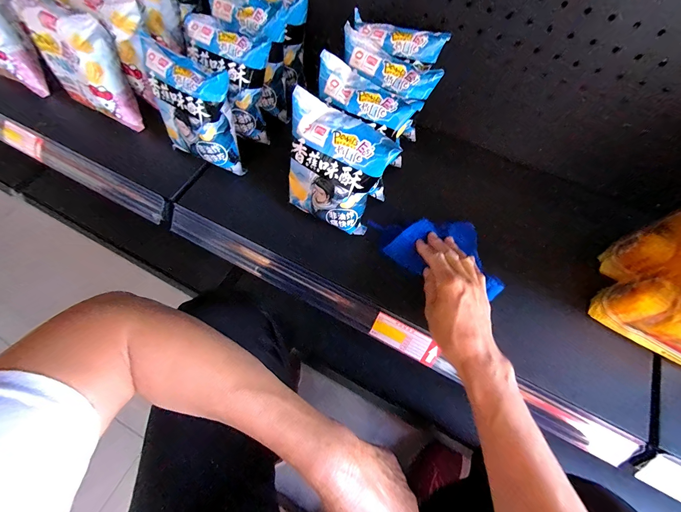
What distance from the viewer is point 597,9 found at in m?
0.31

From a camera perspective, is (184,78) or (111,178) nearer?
(184,78)

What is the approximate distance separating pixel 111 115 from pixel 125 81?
0.06 meters

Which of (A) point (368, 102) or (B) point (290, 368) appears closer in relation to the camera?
(A) point (368, 102)

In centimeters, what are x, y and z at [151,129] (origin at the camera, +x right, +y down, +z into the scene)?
(-33.4, -22.3, 51.0)

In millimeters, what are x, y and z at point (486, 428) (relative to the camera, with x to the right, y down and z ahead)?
(140, 165, 276)

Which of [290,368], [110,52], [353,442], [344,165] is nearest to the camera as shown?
[353,442]

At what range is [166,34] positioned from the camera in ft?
1.59

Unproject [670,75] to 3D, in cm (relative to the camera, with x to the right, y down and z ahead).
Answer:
(36.9, -20.2, 32.2)

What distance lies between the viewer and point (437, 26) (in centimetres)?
38.9

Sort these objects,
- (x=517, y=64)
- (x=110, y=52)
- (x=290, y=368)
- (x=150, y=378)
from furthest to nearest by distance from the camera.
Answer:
(x=290, y=368) > (x=110, y=52) > (x=517, y=64) > (x=150, y=378)

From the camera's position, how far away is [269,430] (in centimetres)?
23.3

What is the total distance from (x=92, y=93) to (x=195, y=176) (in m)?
0.19

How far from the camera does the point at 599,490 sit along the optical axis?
0.30m

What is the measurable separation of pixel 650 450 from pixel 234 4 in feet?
2.56

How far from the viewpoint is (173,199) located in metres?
0.45

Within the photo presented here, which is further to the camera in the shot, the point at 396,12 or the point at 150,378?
the point at 396,12

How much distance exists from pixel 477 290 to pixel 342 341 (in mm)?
468

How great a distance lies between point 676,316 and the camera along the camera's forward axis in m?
0.32

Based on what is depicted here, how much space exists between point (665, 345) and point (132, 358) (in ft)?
1.89

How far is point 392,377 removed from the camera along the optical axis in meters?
0.71

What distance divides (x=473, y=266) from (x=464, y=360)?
127mm

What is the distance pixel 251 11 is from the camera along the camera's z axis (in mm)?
402
